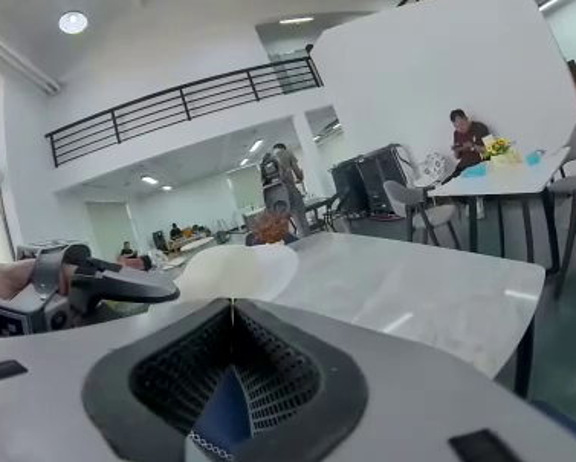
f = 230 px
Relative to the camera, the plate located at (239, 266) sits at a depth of 0.2 meters.
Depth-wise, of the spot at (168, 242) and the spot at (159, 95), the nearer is the spot at (159, 95).
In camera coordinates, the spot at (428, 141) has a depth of 3.0 meters.
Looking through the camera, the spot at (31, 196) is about 2.4 meters away.
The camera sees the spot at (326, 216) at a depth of 3.5 meters.
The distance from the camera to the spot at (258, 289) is 0.2 meters.
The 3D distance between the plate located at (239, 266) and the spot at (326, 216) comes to 3.4 meters.
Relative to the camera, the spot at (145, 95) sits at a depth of 3.5 meters.
